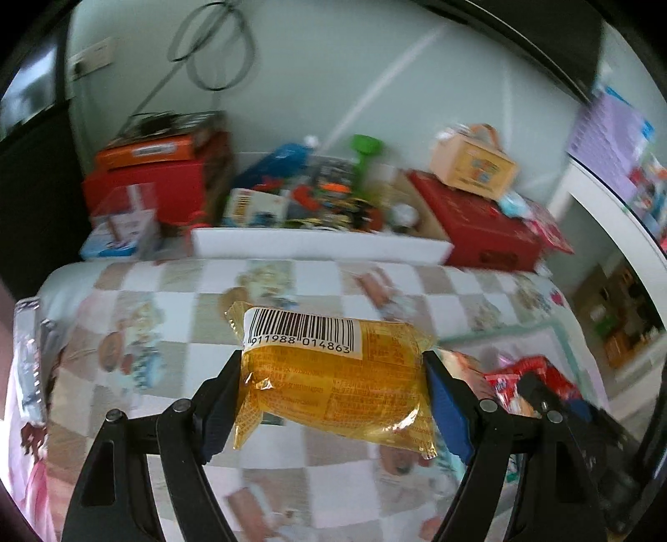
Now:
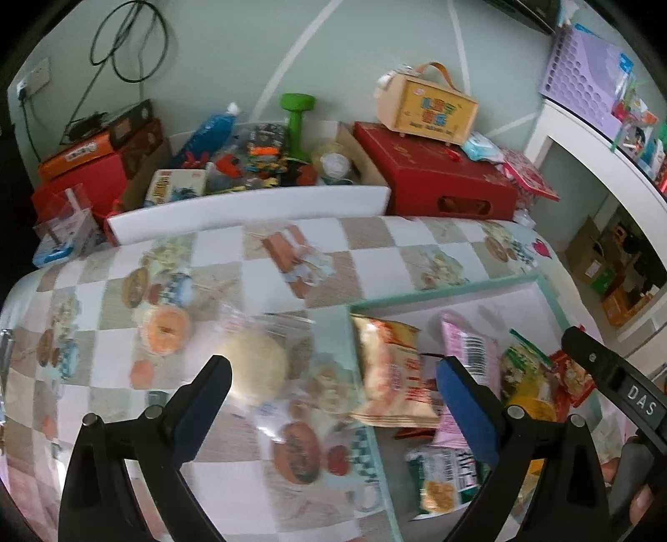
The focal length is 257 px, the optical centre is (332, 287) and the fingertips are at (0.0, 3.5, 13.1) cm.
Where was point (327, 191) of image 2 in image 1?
[407, 242]
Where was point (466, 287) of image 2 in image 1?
[504, 329]
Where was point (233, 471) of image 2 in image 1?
[347, 469]
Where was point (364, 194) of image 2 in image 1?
[432, 247]
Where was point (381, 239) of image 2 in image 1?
[445, 287]
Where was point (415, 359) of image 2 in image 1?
[484, 381]
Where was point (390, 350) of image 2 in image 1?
[470, 374]
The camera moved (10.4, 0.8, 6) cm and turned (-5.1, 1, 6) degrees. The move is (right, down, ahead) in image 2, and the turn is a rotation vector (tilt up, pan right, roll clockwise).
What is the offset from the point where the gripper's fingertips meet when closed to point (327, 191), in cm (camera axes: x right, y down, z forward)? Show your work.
In image 1: (407, 242)
Lens distortion: small
Without the rotation = (407, 242) rotated by (5.1, -1, -6) degrees = (397, 211)
Disparity in x = 397 - 327 = 70 px
Pixels from centre = 397 - 332 = 65 px
Depth = (focal length × move right - pixels from centre × move ahead) / disparity = (257 × 10.4 - 65 × 6) / 70 = (2672.8 - 390) / 70 = 2282.8 / 70 = 32.6 cm
Right of the camera ≈ -0.7 cm
Down from the camera ≈ -12.7 cm
Offset = (right, down, depth) - fingertips = (-0.7, -12.7, 32.6) - (0.0, 3.5, 13.1) = (-0.7, -16.2, 19.5) cm
Would the fingertips close on that exact spot? no
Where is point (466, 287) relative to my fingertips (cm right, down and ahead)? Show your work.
In image 1: (504, 329)
Lens distortion: too large to triangulate
Depth by eye ≈ 25.2 cm
Right of the camera ≈ 14.5 cm
Down from the camera ≈ 0.0 cm
Offset = (right, down, depth) - fingertips = (14.5, 0.0, 25.2) - (0.0, 3.5, 13.1) = (14.5, -3.5, 12.1) cm
Would the fingertips close on that exact spot? no
